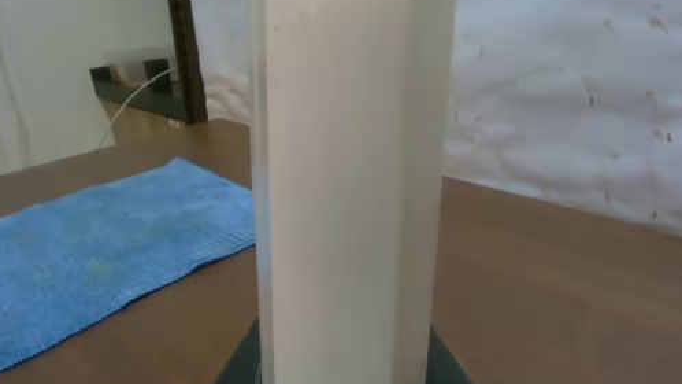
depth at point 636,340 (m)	0.296
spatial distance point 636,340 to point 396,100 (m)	0.324
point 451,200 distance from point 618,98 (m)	0.186
